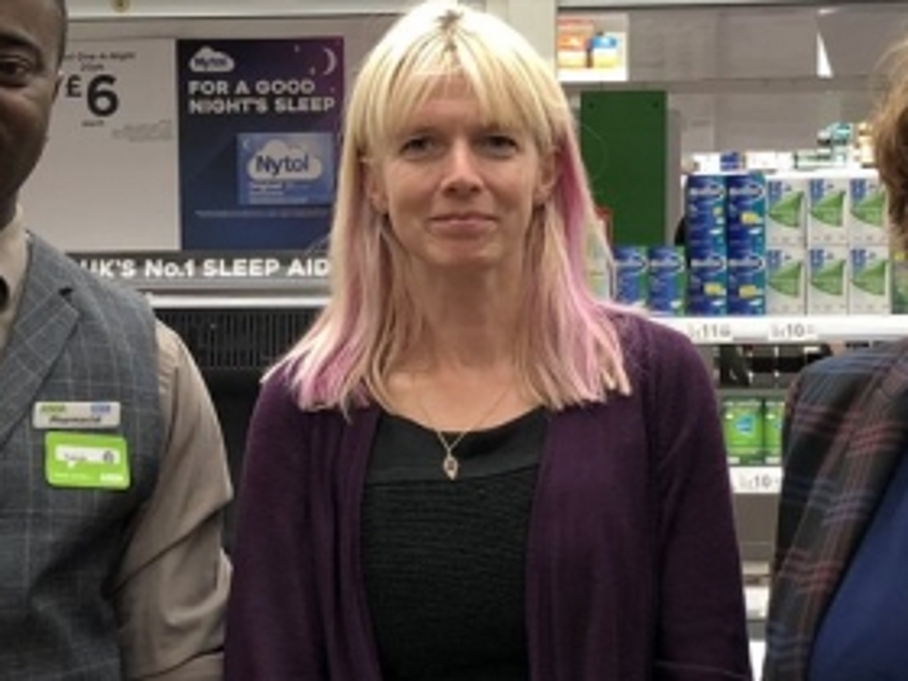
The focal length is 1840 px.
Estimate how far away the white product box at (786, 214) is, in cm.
395.9
